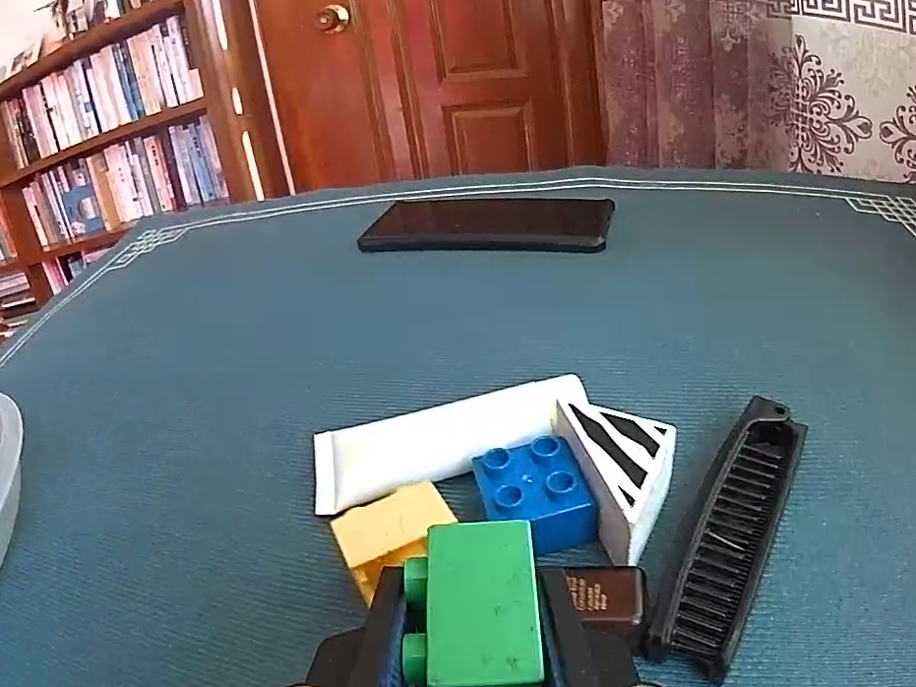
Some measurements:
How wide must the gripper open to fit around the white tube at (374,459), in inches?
1.0 in or so.

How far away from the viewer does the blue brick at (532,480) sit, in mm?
184 mm.

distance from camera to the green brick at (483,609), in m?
It's about 0.098 m away.

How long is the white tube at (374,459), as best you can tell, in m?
Best guess, 0.101 m.

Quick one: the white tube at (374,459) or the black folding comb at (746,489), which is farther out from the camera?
Looks like the white tube.

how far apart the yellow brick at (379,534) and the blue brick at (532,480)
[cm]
Roughly 5.1 cm.

